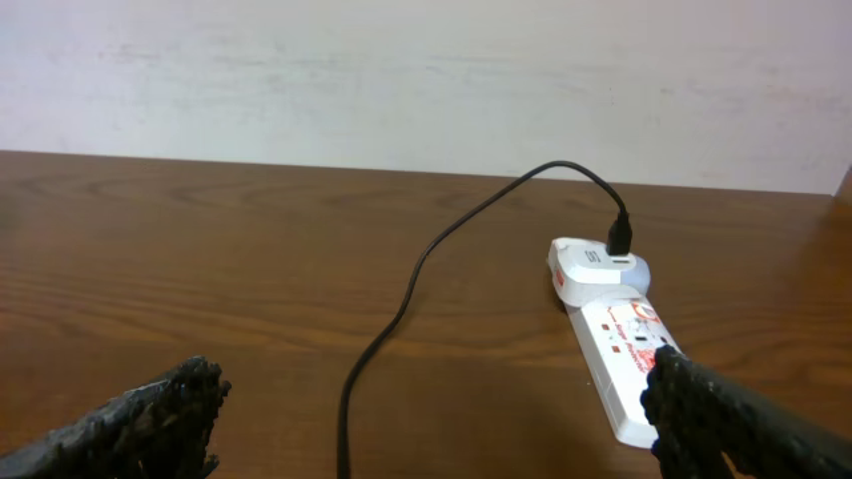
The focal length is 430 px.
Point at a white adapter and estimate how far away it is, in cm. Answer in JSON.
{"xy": [602, 281], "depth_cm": 33.2}
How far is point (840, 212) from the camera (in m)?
0.57
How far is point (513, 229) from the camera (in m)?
0.49
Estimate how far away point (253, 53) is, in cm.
54.9
